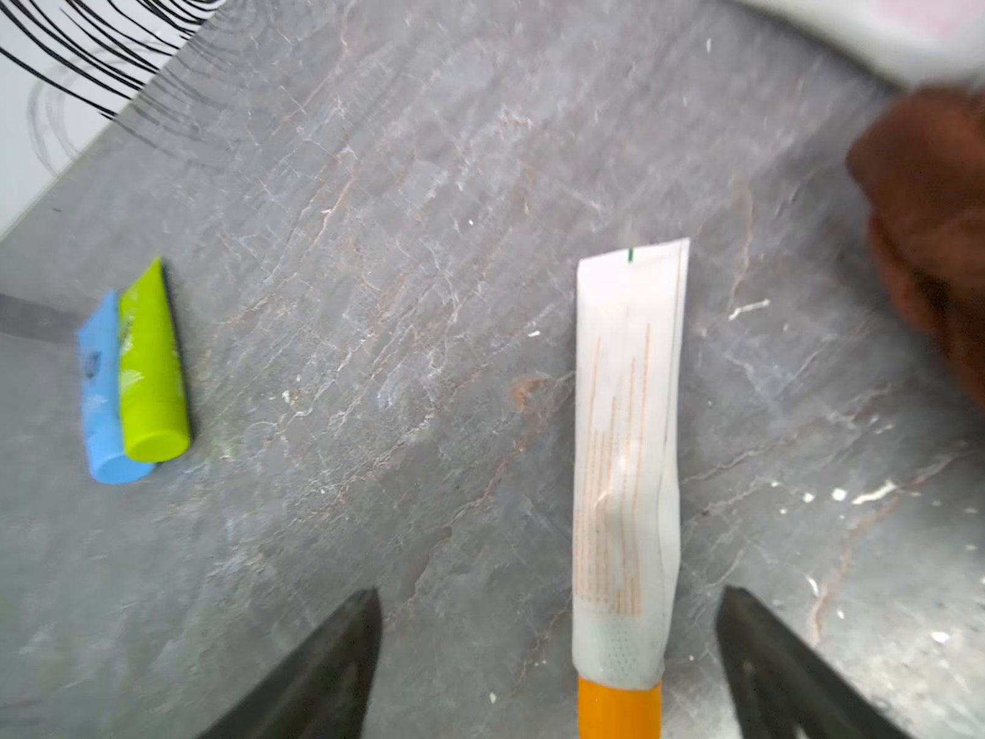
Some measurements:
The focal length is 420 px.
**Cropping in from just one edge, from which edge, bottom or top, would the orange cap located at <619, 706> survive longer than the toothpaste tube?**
top

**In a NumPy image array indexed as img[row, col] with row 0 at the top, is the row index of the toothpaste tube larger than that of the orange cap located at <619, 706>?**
no

